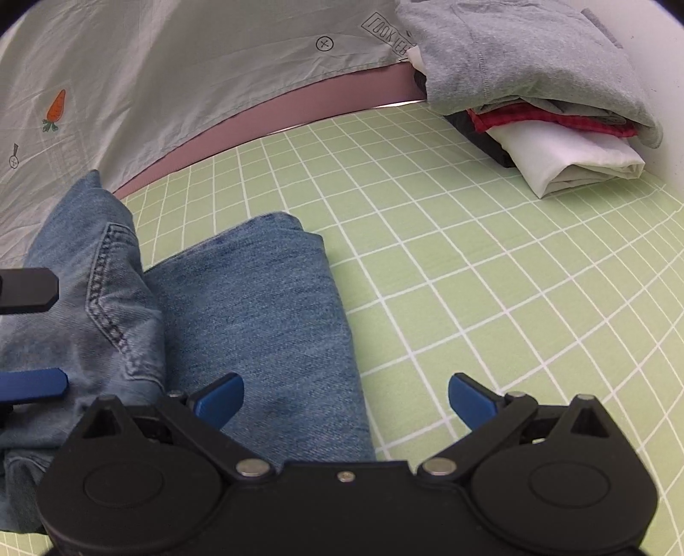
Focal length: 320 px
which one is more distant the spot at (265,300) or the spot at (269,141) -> spot at (269,141)
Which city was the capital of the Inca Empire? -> The capital of the Inca Empire was Cusco.
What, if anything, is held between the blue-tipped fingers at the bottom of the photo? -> Nothing; they are open.
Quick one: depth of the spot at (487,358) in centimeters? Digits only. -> 18.4
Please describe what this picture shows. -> The picture shows an open black gripper with blue pads over a green surface with a white grid, with a blue denim garment on the left, a pile of folded cloth items at the upper right, and a pale printed fabric in the background.
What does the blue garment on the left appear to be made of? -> It appears to be made of denim.
